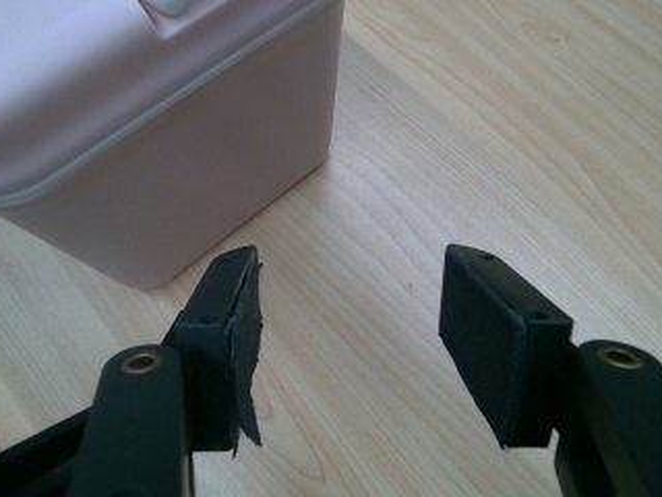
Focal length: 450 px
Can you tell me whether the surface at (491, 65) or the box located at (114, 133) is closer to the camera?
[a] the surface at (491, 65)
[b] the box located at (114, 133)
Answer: [b]
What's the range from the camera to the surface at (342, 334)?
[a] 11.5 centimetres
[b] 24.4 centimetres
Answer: [b]
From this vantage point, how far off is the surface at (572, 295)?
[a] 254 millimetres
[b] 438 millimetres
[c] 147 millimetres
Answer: [a]
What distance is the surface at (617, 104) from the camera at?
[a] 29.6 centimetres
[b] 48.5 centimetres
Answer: [a]
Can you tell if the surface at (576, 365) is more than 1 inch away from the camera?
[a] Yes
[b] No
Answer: [a]
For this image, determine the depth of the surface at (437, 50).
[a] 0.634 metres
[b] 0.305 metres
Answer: [b]
